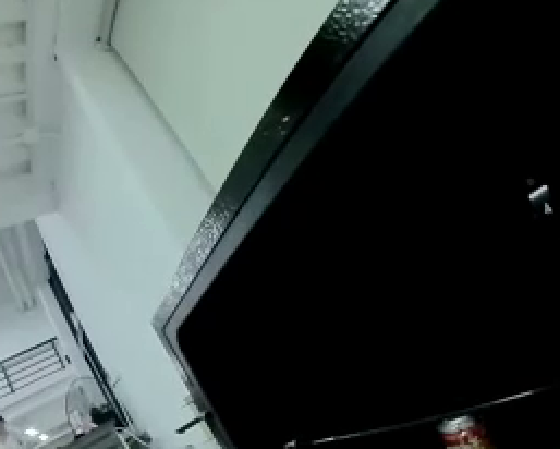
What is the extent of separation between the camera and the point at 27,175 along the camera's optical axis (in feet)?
6.57

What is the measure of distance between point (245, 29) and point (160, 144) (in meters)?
0.48

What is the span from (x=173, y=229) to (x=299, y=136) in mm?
874

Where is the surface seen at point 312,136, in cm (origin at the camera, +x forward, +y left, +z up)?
(14.5, -1.4, 3.8)

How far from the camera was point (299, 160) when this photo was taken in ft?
0.50

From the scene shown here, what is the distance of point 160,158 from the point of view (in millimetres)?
1119

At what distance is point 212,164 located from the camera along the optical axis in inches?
43.64

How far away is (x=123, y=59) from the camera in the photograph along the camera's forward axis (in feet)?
4.68

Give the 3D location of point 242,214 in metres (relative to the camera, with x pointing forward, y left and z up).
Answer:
(0.185, 0.020, 0.006)

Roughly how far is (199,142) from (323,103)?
1062mm

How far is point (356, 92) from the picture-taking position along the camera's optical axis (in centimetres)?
12.8

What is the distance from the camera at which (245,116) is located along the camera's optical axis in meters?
0.97

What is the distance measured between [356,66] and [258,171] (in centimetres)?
6.8

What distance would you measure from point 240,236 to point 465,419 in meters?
0.30

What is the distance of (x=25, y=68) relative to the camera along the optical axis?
153.7 centimetres

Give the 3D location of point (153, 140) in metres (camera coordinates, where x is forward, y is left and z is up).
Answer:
(1.160, 0.437, 0.313)

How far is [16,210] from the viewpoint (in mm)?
1957
